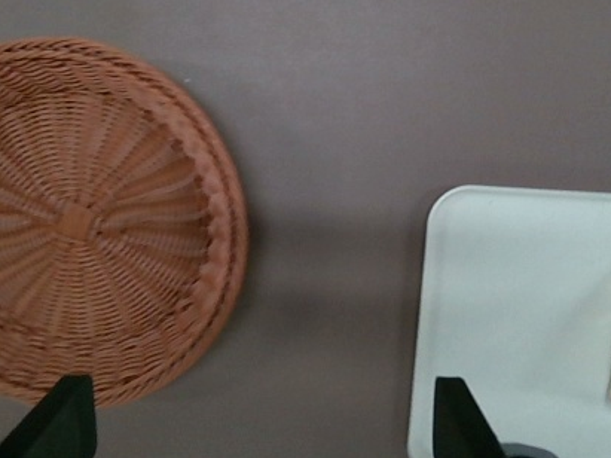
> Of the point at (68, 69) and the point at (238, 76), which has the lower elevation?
the point at (238, 76)
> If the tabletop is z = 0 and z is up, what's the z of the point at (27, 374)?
about 38 millimeters
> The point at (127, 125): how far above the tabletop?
about 15 millimeters
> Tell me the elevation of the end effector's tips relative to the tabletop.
about 330 millimeters
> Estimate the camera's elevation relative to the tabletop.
about 486 millimeters
